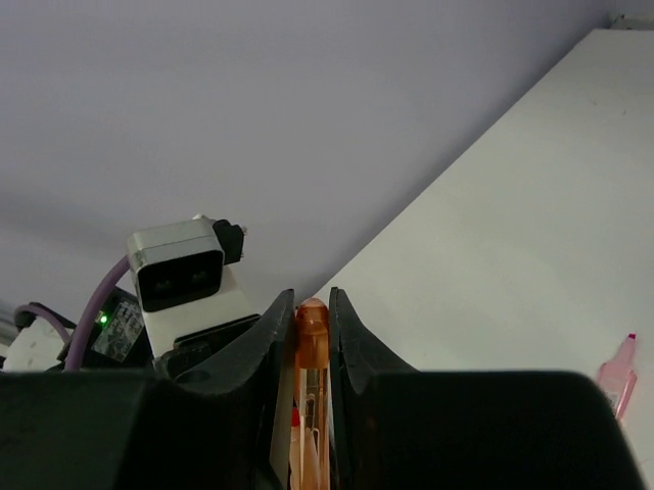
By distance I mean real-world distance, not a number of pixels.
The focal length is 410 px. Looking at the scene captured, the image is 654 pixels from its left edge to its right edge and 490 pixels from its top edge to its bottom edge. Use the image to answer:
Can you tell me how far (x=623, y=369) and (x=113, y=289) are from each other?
40.8 cm

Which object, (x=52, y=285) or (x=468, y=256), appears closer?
(x=468, y=256)

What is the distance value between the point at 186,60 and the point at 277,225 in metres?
0.28

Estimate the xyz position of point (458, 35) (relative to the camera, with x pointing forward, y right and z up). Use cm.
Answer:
(59.4, 19.2, 31.6)

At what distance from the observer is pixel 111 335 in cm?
24.4

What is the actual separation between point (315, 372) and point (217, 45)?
52.2cm

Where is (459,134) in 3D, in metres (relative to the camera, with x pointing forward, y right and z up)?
(0.677, 0.219, 0.191)

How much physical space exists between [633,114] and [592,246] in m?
0.19

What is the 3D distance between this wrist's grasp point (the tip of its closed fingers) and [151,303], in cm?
9.6

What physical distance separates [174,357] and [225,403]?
154mm

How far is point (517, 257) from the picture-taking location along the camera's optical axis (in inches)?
19.25

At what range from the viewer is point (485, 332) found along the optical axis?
1.517 feet

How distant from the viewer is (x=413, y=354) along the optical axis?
1.676 ft

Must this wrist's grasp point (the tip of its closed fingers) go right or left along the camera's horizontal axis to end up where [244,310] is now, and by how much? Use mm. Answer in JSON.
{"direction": "left", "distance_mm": 40}

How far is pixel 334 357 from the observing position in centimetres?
8.7

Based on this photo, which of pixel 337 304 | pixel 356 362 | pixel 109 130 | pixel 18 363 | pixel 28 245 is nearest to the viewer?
pixel 356 362

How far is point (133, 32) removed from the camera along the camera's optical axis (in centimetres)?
49.0

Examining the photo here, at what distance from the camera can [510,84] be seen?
652mm

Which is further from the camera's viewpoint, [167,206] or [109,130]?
[167,206]

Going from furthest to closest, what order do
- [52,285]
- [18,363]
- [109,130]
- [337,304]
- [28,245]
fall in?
[52,285], [28,245], [109,130], [18,363], [337,304]

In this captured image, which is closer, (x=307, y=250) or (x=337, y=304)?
(x=337, y=304)

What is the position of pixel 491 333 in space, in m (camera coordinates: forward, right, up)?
(0.458, 0.184, -0.097)

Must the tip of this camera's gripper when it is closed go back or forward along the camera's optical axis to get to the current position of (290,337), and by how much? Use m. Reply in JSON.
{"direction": "back", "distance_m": 0.041}

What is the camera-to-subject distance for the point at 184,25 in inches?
19.81

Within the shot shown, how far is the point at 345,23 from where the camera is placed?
553 millimetres

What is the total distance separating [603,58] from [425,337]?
47.9 centimetres

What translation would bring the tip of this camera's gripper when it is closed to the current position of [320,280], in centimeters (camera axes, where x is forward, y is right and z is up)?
(61.6, -1.1, -4.2)
